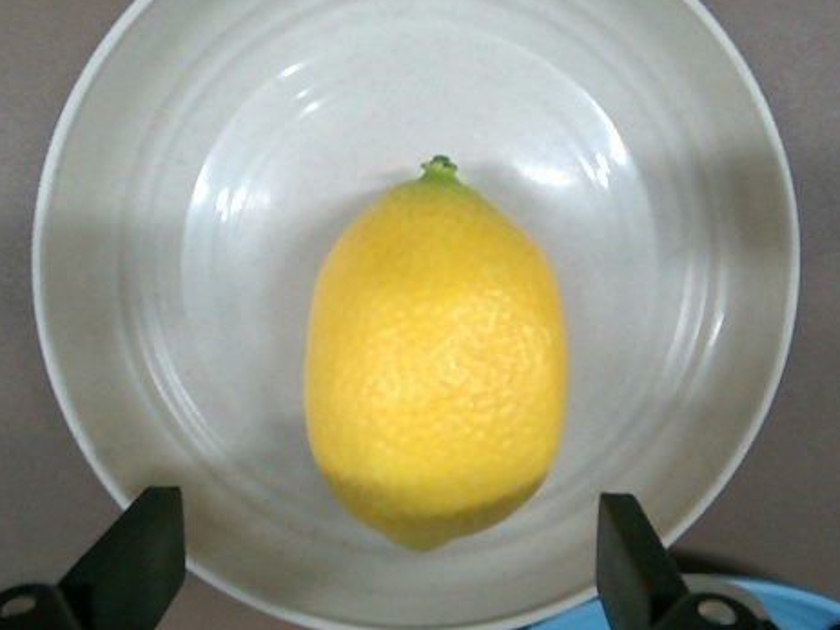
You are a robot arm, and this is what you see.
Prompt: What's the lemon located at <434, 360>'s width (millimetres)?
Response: About 70 millimetres

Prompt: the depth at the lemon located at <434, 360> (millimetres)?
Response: About 143 millimetres

